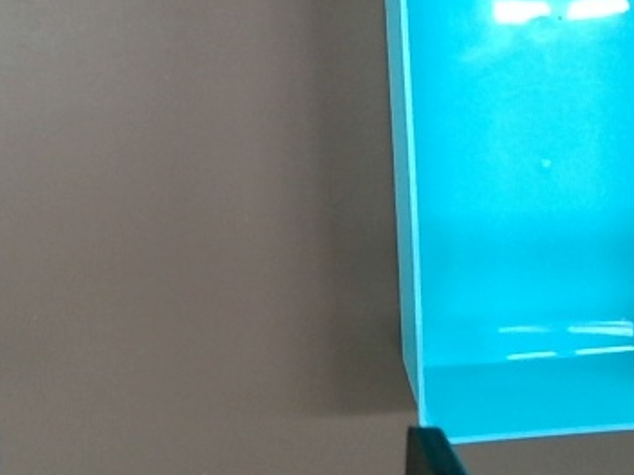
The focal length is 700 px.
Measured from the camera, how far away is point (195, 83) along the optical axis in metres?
0.50

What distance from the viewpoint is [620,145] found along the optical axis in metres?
0.53

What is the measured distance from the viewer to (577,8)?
511 millimetres

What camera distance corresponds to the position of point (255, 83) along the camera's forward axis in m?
0.50

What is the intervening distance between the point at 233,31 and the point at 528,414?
12.96 inches

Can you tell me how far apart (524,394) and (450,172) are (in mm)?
164

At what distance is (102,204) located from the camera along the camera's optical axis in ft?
1.67

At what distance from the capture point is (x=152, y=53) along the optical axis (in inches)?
19.36

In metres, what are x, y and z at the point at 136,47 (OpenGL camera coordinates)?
(-0.131, 0.138, -0.490)

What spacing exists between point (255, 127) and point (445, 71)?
144mm

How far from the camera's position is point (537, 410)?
1.584ft

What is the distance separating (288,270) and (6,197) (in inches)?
8.59

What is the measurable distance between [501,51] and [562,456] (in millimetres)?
318

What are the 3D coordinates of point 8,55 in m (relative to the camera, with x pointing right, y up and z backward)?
(-0.225, 0.133, -0.483)

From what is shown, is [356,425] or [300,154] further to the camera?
[356,425]

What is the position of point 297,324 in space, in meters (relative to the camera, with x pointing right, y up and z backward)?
(-0.016, -0.065, -0.540)

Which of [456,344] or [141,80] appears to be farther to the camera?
[456,344]

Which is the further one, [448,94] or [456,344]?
[456,344]

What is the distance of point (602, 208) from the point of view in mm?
541

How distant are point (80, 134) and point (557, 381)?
15.27 inches

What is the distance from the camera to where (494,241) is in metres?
0.54
